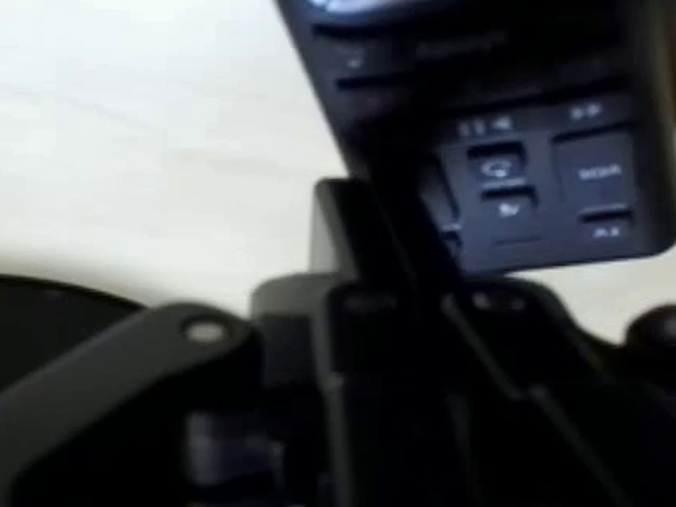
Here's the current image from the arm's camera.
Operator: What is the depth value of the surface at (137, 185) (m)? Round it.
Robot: Roughly 0.22 metres.
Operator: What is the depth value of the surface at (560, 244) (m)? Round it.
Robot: Roughly 0.18 metres.
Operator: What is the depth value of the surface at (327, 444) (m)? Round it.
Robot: Roughly 0.10 metres.
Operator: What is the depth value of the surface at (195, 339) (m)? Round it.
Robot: Roughly 0.12 metres.
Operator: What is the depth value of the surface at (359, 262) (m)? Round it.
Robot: Roughly 0.14 metres.
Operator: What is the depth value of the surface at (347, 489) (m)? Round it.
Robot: Roughly 0.09 metres.
